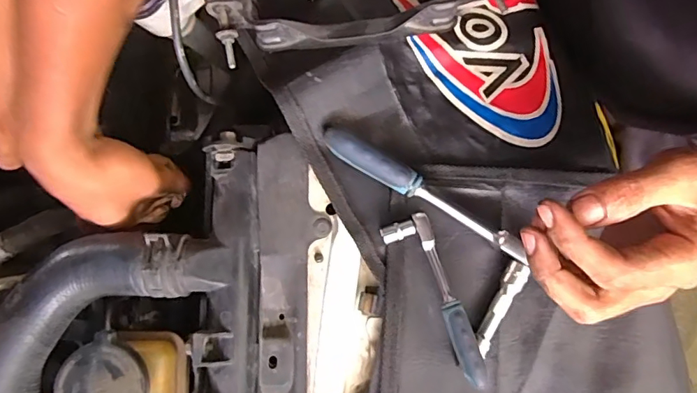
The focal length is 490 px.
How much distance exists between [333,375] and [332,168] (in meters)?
0.16

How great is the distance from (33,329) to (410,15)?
14.36 inches

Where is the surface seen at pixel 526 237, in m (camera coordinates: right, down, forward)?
(0.097, 0.022, 0.266)

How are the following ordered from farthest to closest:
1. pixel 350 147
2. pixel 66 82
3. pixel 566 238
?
1. pixel 350 147
2. pixel 66 82
3. pixel 566 238

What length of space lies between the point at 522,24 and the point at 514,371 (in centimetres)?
27.6

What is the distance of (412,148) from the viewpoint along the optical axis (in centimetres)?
39.4

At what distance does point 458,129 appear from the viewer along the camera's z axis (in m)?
0.40

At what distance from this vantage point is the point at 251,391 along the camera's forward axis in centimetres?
36.7

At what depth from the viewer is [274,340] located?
1.233 ft

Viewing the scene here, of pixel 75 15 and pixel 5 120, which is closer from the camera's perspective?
pixel 75 15

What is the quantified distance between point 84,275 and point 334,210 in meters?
0.19

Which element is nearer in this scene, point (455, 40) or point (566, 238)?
point (566, 238)

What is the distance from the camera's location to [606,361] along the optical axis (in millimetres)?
367

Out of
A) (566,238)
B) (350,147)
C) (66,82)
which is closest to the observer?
(566,238)

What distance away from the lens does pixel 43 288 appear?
1.191 ft

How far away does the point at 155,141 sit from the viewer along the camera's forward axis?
1.942 ft

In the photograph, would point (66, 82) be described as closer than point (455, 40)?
Yes

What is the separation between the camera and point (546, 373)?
0.36 m

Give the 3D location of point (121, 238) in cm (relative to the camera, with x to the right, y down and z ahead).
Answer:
(-17.5, 3.2, 37.7)

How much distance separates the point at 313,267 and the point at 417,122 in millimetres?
144

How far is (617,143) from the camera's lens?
0.49 m

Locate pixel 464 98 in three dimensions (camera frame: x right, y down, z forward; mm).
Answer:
(96, -81, 407)

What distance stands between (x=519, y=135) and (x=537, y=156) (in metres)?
0.02
